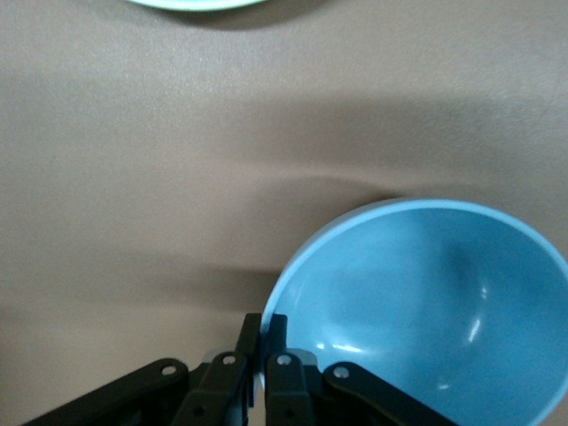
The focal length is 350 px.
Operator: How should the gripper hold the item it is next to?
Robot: Pinch the rim gently and keep it level.
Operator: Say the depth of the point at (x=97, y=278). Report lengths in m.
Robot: 0.200 meters
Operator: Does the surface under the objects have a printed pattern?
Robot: No, it is a plain greyish-beige with no printed pattern, only soft shadows.
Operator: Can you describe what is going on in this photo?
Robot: A black two-fingered gripper is at the rim of a blue bowl on a plain greyish-beige surface. The edge of another round, pale green item shows at the top of the view. Soft shadows fall across the surface.
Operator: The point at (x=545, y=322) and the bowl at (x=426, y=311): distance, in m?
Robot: 0.054 meters
